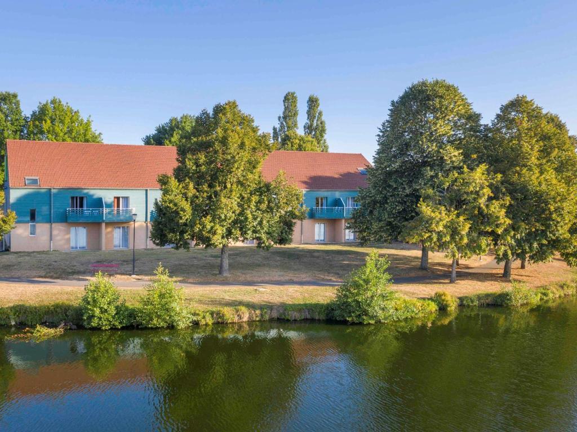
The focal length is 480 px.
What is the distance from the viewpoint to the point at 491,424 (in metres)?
14.6

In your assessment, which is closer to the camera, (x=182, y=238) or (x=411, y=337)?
(x=411, y=337)

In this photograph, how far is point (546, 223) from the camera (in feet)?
95.4

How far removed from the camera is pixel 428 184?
3044cm

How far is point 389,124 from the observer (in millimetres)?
32875

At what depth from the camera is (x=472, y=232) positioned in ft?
93.3

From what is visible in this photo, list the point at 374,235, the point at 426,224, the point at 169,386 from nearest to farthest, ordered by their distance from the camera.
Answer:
the point at 169,386, the point at 426,224, the point at 374,235

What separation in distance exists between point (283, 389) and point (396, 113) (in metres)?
21.7

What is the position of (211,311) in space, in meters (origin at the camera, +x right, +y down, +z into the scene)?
(-3.80, 4.71, 23.42)

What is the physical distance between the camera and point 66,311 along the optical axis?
73.9 feet

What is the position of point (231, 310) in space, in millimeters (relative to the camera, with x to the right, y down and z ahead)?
(-2834, 4705, 23688)

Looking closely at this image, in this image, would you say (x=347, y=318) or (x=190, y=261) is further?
(x=190, y=261)

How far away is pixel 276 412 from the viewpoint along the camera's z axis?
1518 centimetres

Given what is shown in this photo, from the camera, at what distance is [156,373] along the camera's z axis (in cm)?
1797

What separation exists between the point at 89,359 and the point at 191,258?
17635 millimetres

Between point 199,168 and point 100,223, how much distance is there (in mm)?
15887

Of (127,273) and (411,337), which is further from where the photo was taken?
(127,273)

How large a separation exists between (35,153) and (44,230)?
23.9 ft

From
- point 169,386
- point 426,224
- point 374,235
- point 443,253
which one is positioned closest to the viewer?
point 169,386

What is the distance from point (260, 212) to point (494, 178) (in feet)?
47.7

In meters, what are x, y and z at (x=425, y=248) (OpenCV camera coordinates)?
(9.76, 2.30, 34.00)

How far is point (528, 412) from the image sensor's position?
15469mm

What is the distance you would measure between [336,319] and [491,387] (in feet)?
29.3
